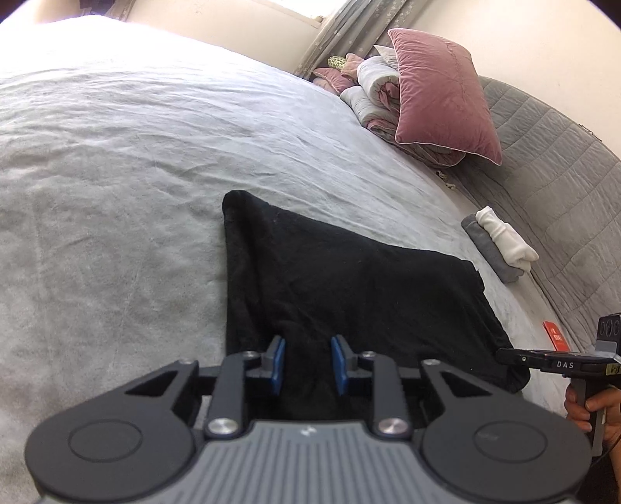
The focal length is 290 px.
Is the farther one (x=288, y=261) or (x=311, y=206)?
(x=311, y=206)

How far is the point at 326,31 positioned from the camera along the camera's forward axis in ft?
5.59

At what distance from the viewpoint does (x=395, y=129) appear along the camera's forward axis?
3.221 ft

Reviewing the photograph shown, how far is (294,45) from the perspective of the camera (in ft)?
6.08

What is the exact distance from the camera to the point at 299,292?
0.605 ft

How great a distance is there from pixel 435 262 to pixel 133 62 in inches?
26.13

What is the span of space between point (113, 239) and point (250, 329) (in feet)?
0.33

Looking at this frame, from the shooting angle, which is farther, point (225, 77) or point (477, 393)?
point (225, 77)

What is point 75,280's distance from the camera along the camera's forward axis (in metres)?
0.12

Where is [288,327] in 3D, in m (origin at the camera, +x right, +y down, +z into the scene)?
(-0.011, 0.031, 0.161)

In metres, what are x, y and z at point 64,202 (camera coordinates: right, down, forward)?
(-0.162, -0.047, 0.138)

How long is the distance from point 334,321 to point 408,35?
1.28m

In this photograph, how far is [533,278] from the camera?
0.74 meters

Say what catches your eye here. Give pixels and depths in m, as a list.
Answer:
- pink pillow (443, 97): 0.781 m
- grey quilted headboard (543, 163): 0.802 m

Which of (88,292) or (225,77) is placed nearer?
(88,292)

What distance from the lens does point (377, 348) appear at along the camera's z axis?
0.19 metres

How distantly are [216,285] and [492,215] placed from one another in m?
0.67

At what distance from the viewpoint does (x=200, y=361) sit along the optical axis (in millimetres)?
131
